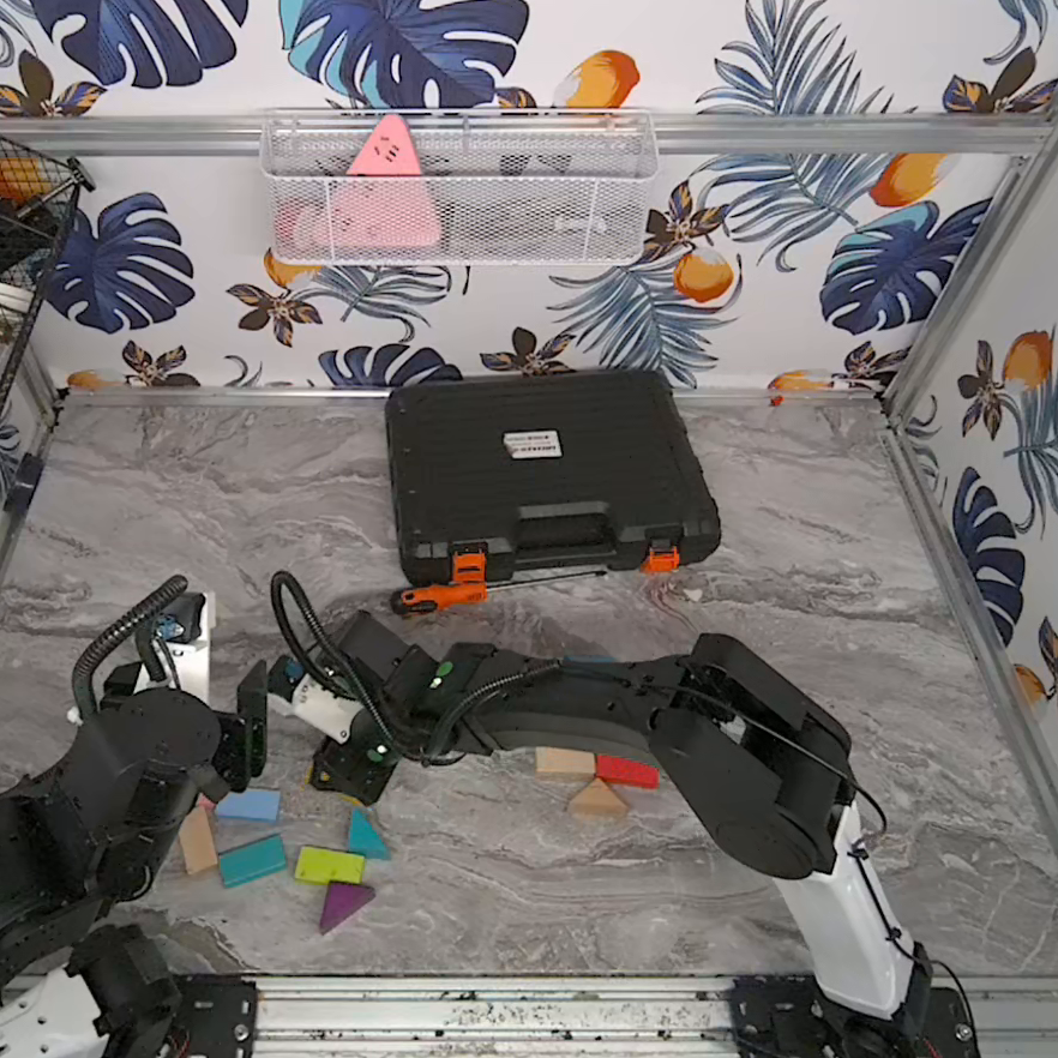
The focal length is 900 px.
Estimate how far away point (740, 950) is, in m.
0.81
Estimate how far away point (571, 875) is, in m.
0.85
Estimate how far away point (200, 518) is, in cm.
111.6
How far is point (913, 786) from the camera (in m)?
0.90
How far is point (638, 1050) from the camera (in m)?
0.76
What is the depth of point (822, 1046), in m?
0.75
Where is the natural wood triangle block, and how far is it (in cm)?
(590, 801), 88.1 cm
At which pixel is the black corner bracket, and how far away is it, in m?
(32, 464), 1.163 m
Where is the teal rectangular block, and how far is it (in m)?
(254, 860), 0.847 m
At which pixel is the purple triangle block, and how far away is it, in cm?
(342, 900), 81.6 cm
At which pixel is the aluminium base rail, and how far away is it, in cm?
(316, 1034), 77.1 cm
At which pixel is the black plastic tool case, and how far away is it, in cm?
(502, 472), 108.5 cm
